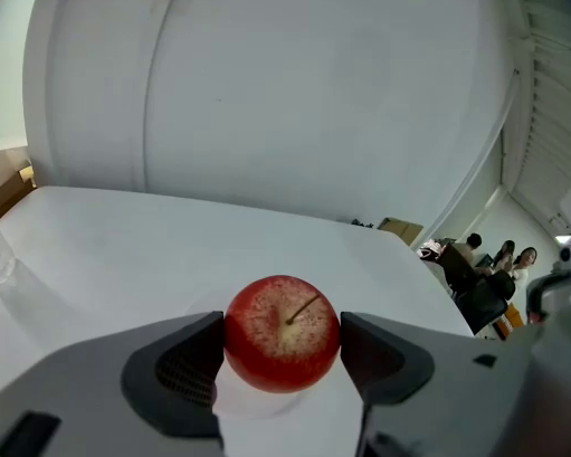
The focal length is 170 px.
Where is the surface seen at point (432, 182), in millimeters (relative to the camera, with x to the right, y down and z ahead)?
(901, -290, 829)

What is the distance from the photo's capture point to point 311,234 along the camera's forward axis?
395 millimetres

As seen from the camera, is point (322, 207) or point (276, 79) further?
point (322, 207)

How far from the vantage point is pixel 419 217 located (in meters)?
1.039

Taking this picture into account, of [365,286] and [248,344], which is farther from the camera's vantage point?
[365,286]

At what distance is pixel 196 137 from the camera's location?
0.352 metres

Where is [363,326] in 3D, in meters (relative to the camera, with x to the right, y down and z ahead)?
(0.034, 0.042, 0.062)

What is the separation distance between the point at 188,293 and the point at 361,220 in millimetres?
785

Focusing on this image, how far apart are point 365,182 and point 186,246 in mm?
656

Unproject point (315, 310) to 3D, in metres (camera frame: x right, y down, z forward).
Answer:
(0.015, 0.041, 0.079)

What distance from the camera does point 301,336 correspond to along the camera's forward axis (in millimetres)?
68

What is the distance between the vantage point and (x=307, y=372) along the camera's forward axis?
0.209 ft

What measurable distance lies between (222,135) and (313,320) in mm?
437

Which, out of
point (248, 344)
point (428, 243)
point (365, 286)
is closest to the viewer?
point (248, 344)

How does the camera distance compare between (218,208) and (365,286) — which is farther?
(218,208)

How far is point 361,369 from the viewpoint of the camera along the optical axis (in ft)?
0.192

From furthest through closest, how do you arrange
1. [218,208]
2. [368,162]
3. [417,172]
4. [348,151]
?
[417,172] > [368,162] > [348,151] > [218,208]

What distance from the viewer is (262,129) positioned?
1.292 ft

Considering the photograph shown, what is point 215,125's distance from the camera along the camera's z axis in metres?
0.351

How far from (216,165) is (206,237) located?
0.233 meters

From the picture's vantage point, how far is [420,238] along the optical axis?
132.8 cm

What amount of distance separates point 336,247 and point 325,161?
0.291 meters

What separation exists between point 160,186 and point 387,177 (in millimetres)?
827
